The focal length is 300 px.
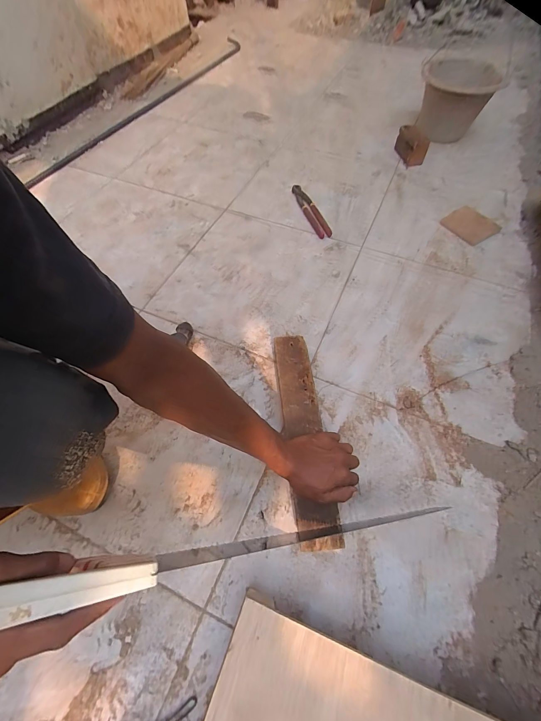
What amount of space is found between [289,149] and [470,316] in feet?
2.790

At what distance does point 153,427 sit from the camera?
0.535 metres

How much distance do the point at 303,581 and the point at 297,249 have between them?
69.7 centimetres

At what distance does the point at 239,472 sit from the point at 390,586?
10.62 inches

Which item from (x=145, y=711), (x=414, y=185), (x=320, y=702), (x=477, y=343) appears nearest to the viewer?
(x=320, y=702)

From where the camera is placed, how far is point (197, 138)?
3.611ft

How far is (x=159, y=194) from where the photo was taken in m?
0.912

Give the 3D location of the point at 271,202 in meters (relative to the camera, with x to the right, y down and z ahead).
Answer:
(0.004, -0.476, 0.888)

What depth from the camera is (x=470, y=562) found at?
0.432m

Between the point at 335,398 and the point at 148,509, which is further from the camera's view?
the point at 335,398

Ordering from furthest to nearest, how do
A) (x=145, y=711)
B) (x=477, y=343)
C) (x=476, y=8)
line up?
(x=476, y=8) > (x=477, y=343) > (x=145, y=711)

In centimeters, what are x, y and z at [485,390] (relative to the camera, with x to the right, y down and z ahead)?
(41.2, 5.8, 56.6)

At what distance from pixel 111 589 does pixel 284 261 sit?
2.274 ft

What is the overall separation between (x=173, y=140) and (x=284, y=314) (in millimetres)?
883

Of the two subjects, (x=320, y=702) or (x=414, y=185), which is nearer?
(x=320, y=702)

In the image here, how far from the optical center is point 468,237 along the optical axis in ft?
2.504

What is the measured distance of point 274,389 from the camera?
1.868 ft

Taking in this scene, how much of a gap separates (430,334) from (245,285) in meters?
0.430

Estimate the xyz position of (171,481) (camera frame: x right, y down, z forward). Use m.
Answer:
(-0.166, 0.202, 0.495)

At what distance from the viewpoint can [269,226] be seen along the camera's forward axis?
2.694 ft

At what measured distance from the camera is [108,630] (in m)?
0.400

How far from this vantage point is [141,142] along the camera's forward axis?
1.081 m

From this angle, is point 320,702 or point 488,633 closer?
point 320,702
